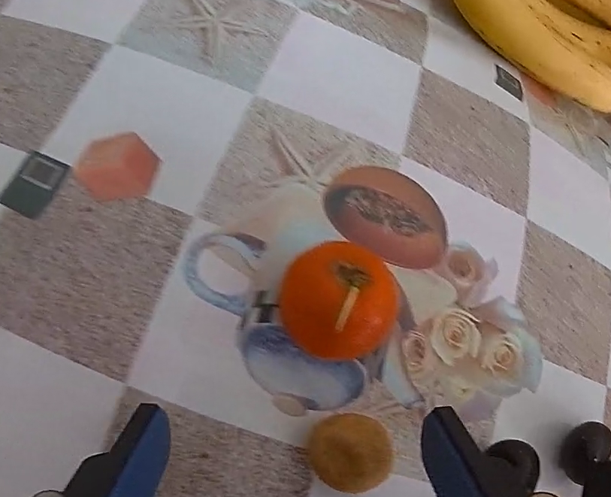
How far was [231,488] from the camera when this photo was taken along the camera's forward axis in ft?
0.415

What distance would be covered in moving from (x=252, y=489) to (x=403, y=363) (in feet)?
0.223

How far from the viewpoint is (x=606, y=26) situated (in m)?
0.256

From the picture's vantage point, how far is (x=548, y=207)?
205 millimetres

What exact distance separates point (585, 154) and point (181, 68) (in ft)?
0.732

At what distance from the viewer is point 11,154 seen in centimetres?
14.5

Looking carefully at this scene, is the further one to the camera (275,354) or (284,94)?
(284,94)

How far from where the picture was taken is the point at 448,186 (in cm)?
19.1

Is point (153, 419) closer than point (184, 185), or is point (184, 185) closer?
point (153, 419)

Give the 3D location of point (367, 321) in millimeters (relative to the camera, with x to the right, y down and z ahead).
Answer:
(18, 21, 129)

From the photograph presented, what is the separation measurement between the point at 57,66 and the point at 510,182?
0.208 meters

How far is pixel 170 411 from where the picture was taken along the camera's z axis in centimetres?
13.0

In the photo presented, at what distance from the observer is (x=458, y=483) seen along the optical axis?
0.085 meters

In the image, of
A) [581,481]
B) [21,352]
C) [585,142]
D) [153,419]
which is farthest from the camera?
[585,142]

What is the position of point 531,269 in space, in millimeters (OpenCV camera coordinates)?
(101, 8, 189)

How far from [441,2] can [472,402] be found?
0.775 feet

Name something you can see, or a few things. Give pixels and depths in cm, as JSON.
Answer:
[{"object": "small brown round fruit", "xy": [352, 450], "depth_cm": 12.3}, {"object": "tangerine", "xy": [337, 299], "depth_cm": 12.6}]

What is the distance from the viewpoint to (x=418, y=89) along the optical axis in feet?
0.686
